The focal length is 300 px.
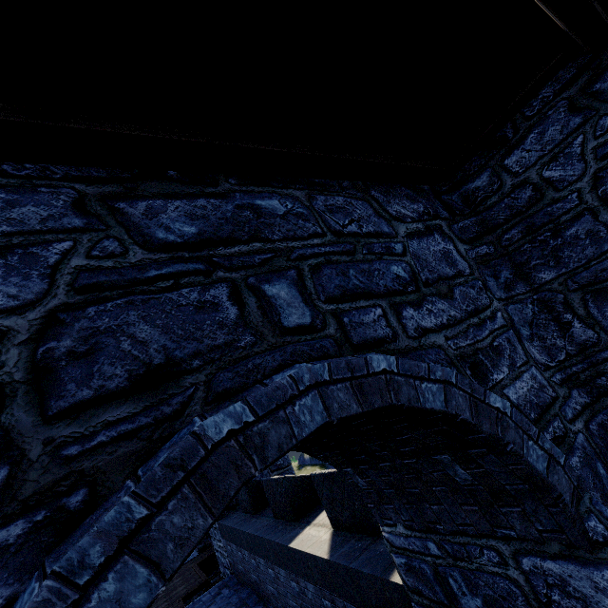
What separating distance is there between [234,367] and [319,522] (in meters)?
6.32

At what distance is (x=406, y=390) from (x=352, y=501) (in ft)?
13.6

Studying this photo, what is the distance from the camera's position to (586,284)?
2.83 metres

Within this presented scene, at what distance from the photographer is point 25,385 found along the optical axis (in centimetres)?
109

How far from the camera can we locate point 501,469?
203 cm

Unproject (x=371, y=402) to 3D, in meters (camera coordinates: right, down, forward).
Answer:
(0.35, 0.51, 1.59)

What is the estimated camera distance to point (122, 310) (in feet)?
4.47

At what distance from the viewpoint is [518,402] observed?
2.28m

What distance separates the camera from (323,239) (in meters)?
2.20

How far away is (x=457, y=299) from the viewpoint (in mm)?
2590

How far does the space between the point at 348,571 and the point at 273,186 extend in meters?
5.02

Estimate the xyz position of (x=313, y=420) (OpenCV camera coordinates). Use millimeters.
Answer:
(46, 536, 1400)

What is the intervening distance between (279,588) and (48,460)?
8.03 metres

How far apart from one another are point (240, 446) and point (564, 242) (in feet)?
11.2

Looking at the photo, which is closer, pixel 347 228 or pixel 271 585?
pixel 347 228

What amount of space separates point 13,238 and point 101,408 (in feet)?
2.78

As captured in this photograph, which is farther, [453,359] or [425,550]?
[425,550]

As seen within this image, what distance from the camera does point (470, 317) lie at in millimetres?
2545

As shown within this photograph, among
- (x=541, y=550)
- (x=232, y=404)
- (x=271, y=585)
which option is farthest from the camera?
(x=271, y=585)

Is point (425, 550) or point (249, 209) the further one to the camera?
point (425, 550)

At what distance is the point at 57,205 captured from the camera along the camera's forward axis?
147 cm

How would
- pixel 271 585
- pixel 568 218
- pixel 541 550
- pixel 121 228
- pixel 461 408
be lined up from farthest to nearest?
pixel 271 585
pixel 568 218
pixel 541 550
pixel 461 408
pixel 121 228

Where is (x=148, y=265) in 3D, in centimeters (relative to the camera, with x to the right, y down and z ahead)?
(-78, -19, 152)
